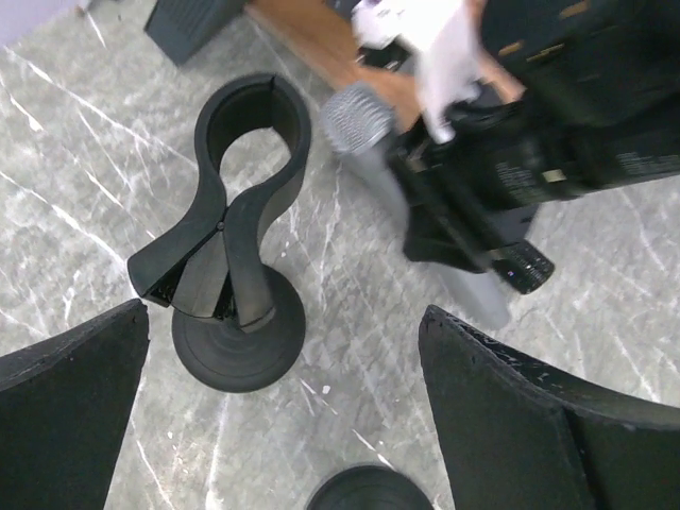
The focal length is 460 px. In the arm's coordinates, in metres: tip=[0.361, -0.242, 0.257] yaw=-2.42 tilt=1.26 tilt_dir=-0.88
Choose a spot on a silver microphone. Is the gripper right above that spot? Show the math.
Silver microphone: at (358, 119)
Where the gripper would land: (264, 383)
Gap right in the image ≈ 0.050 m
Gap up in the image ≈ 0.152 m
Image right, in the arm's axes = (cos(yaw), sin(yaw)) = (cos(-2.42), sin(-2.42)) = (-0.751, -0.661)
Image up, in the arm's axes = (-sin(yaw), cos(yaw)) = (0.661, -0.751)
Move = gap right · image right + gap up · image up = 0.050 · (-0.751, -0.661) + 0.152 · (0.661, -0.751) = (0.063, -0.147) m
Target = tip + move = (0.361, -0.242) + (0.063, -0.147) = (0.424, -0.389) m
Distance to move = √(0.063² + (-0.147)²) = 0.160 m
Lined up (within 0.02 m)? 0.160 ≥ 0.02, so no
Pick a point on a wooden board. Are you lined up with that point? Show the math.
Wooden board: at (302, 21)
Where the gripper would land: (264, 383)
Gap right in the image ≈ 0.023 m
Gap up in the image ≈ 0.366 m
Image right, in the arm's axes = (cos(yaw), sin(yaw)) = (cos(-2.42), sin(-2.42)) = (-0.751, -0.661)
Image up, in the arm's axes = (-sin(yaw), cos(yaw)) = (0.661, -0.751)
Move = gap right · image right + gap up · image up = 0.023 · (-0.751, -0.661) + 0.366 · (0.661, -0.751) = (0.225, -0.290) m
Target = tip + move = (0.361, -0.242) + (0.225, -0.290) = (0.586, -0.532) m
Distance to move = √(0.225² + (-0.290)²) = 0.367 m
Lined up (within 0.02 m)? 0.367 ≥ 0.02, so no
